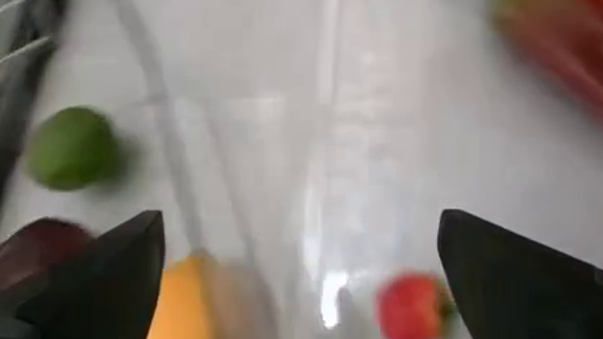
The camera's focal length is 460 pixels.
Q: What is the distance between the small red strawberry at column 412, row 311 and the spot at pixel column 486, row 251, measured point to point?
A: That's roughly 110mm.
Q: Of the two, the spot at pixel column 579, row 332 and the small red strawberry at column 412, row 311, which is closest to the camera?
A: It's the spot at pixel column 579, row 332.
Q: what is distance of the spot at pixel column 586, row 25 to the camera
A: Estimated at 203mm.
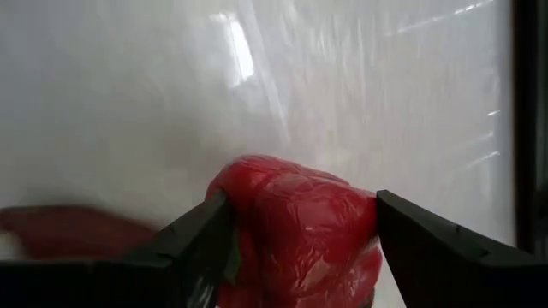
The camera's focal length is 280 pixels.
Q: What is the distance between the spot at pixel column 125, row 230 and the red pepper at column 294, row 235, measured point to point?
A: That's roughly 141mm.
Q: Of the two, the spot at pixel column 473, row 103 and the spot at pixel column 268, row 228, which is closest to the camera?
A: It's the spot at pixel column 268, row 228.
Q: what is distance of the spot at pixel column 3, row 194 to the camera
A: Estimated at 157mm.
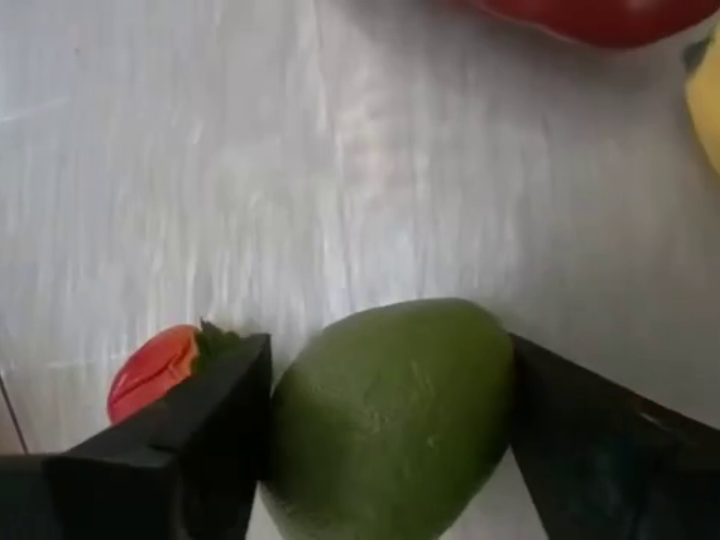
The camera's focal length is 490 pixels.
Q: What is the distance between the small round green fruit at column 389, row 413 and the spot at pixel column 609, row 293, measured point to point?
A: That's roughly 67mm.
Q: Of the two, the spot at pixel column 525, row 215 and the small round green fruit at column 389, row 413, which is closest to the camera?
A: It's the small round green fruit at column 389, row 413.
Q: what is distance of the spot at pixel column 140, row 374 to the camera
A: Estimated at 110mm.
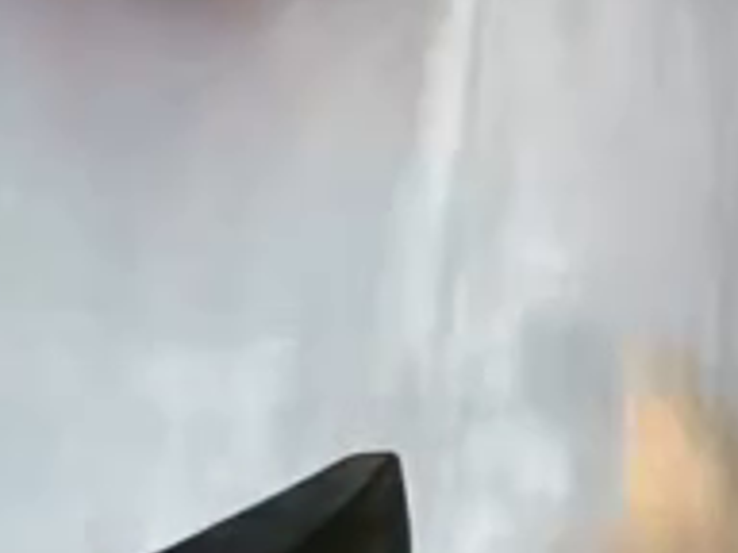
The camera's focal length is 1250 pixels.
Q: What is the distance between the spot at pixel column 259, row 432 and the spot at pixel column 190, row 405, measured point to point?
A: That's roughly 11mm.
Q: Of the two, the spot at pixel column 78, row 128 and the spot at pixel column 190, row 405, which is closest to the camera?
A: It's the spot at pixel column 190, row 405.
Q: what is distance of the spot at pixel column 424, row 328 to the camera
A: Estimated at 170mm.
